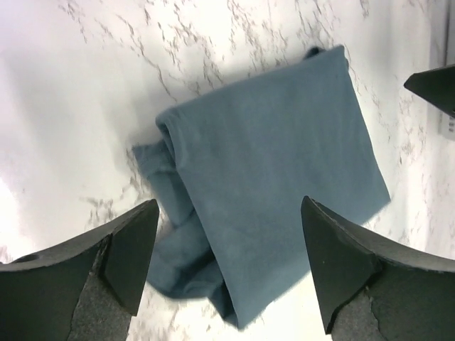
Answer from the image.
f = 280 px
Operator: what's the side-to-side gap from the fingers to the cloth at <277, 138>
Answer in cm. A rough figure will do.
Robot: 4 centimetres to the right
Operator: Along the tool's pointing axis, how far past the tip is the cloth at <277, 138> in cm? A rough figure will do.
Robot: about 9 centimetres
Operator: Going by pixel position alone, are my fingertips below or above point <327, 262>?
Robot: above
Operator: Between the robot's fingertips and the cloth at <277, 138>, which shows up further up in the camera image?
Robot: the cloth at <277, 138>
